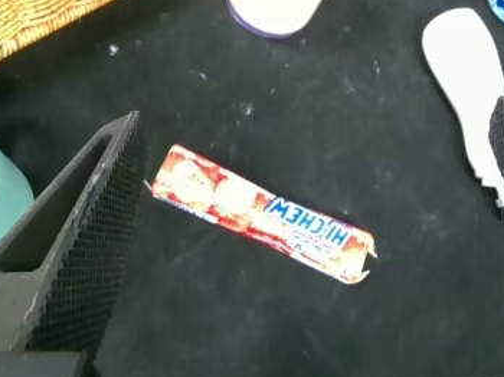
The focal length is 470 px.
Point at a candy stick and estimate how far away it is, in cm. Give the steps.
Location: (259, 213)
Opposite edges: (160, 168), (364, 262)
Size in the image = √((364 − 160)² + (262 − 168)²) = 225 px
True size ≈ 12.4 cm
Depth = focal length × true size / size in the image = 470 × 12.4 / 225 = 25.9 cm
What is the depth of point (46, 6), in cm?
26.1
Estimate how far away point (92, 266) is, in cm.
8.2
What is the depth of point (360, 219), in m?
0.287
